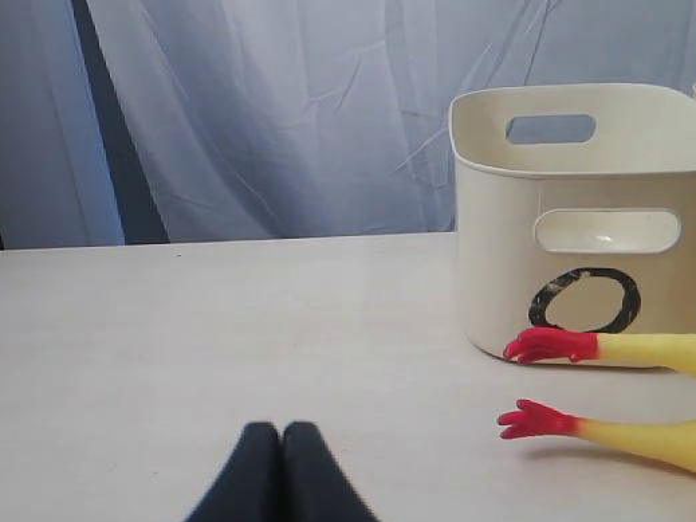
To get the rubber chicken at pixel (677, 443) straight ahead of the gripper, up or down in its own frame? Down.
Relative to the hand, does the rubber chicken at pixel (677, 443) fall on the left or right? Right.
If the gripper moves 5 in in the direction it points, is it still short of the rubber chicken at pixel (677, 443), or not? Yep.
